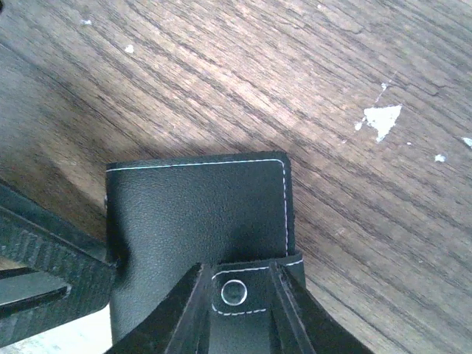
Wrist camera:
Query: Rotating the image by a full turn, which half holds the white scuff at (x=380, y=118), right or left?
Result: right
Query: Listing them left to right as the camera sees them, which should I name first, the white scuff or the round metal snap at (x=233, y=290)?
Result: the round metal snap
